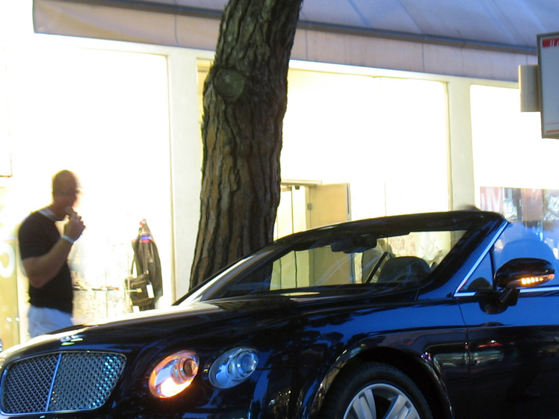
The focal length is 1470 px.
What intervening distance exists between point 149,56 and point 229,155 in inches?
187

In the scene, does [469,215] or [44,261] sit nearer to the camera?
[469,215]

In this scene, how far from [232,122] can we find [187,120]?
4.67 meters

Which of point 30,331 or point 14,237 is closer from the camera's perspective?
point 30,331

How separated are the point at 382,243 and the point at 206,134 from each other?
271 cm

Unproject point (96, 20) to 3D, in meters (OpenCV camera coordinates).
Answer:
(-1.60, -1.66, 12.89)

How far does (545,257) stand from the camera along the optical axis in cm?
764

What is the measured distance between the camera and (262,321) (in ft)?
20.9

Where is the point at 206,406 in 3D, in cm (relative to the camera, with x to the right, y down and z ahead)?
(-30, 82, 606)

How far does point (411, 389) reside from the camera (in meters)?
6.58

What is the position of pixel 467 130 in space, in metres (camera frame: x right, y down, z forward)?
(2.22, -0.94, 17.28)

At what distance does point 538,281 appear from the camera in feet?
23.2

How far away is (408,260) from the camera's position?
7317mm

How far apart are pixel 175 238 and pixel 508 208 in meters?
5.09

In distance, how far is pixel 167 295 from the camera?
14361 mm

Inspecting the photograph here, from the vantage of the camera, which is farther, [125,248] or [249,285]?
[125,248]

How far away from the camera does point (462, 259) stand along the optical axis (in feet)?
23.7

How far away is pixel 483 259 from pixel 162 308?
64.3 inches

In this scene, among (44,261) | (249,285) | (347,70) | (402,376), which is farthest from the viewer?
(347,70)

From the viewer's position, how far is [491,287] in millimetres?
7199

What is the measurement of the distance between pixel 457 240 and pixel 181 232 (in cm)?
721

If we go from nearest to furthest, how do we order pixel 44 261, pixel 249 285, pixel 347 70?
pixel 249 285, pixel 44 261, pixel 347 70

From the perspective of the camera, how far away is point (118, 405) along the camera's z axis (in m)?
6.17
